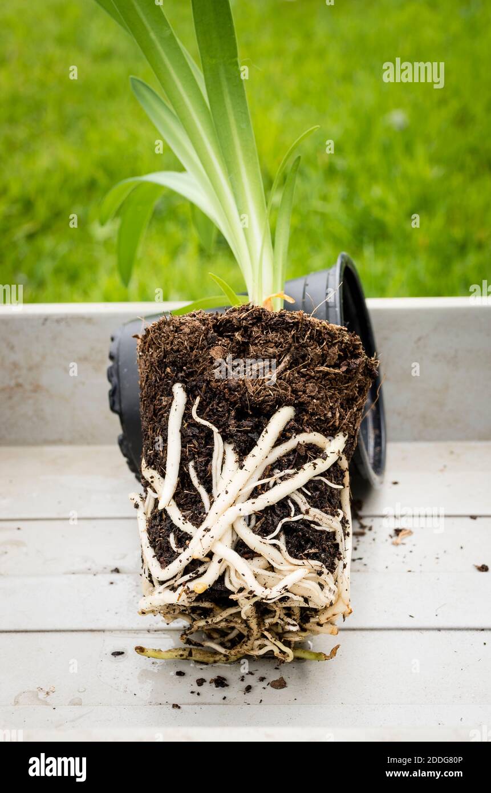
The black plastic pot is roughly 13.3 centimetres across.
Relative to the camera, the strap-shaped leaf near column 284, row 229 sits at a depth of 49.1 centimetres.
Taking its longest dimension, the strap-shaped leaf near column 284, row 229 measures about 6.9 centimetres.
